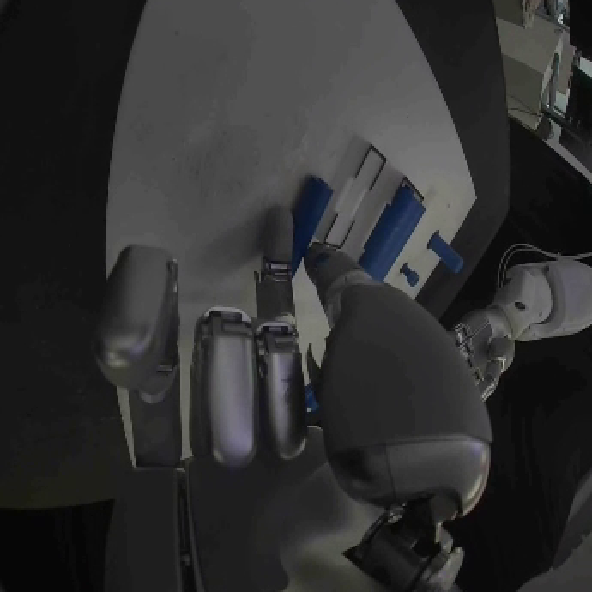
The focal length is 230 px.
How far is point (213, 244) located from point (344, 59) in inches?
4.06

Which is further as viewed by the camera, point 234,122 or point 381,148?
point 381,148

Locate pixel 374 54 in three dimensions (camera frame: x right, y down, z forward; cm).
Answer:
(4.2, -10.7, 9.5)

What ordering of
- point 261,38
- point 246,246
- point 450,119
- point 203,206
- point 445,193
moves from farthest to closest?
1. point 445,193
2. point 450,119
3. point 246,246
4. point 203,206
5. point 261,38

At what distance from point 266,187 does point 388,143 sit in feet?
0.294

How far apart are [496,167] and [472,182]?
0.109 metres

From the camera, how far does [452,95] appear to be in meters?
0.139

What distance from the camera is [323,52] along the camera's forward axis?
8.5 cm

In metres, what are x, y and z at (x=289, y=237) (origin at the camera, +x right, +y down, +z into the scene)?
(-0.004, -0.024, 0.119)

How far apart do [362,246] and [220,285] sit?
0.100 meters

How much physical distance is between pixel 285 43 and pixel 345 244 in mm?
105

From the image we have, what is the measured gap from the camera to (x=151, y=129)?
7.1cm

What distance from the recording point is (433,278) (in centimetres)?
35.5

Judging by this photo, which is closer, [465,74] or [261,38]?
[261,38]

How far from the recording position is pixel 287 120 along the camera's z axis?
0.099m

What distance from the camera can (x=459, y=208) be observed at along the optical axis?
0.841 feet

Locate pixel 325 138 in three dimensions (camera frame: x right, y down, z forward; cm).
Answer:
(1.6, -6.9, 11.4)

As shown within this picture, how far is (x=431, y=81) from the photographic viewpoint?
0.400ft

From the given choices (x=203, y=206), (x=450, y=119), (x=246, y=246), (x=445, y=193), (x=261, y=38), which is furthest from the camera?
(x=445, y=193)

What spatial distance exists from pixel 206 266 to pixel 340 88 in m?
0.105

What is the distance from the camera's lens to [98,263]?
3.41 inches

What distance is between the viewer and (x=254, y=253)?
134 millimetres
